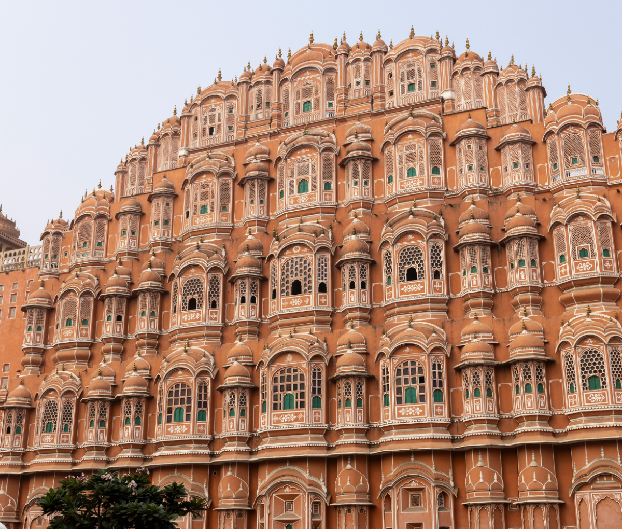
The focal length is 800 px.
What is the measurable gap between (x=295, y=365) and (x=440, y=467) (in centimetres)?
780

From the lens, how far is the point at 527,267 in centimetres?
3516

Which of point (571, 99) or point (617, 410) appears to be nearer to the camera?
point (617, 410)

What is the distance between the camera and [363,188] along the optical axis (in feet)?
132

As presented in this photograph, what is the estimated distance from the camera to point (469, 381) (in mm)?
33031

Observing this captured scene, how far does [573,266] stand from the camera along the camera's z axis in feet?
113

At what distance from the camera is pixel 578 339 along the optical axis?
31.9 meters

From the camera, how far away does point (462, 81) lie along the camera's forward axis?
41.9 meters

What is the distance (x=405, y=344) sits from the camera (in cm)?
3434

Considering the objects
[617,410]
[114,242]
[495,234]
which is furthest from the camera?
[114,242]

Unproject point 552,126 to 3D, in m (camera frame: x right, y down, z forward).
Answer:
(11.35, -6.46, 37.44)

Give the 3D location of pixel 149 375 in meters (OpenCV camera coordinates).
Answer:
(-8.03, 5.53, 39.66)

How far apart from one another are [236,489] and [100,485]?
9.88 m

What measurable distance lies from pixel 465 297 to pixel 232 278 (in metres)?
11.6

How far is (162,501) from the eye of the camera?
93.8 ft

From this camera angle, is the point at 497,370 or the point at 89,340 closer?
the point at 497,370

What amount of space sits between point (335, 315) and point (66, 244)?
736 inches

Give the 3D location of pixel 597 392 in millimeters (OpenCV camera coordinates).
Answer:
(11215, 5015, 31188)

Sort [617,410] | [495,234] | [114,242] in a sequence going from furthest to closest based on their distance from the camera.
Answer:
[114,242], [495,234], [617,410]

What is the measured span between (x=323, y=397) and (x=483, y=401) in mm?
7073

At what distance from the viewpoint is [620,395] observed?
102ft

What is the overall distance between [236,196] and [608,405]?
72.1ft

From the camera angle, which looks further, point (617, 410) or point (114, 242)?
point (114, 242)
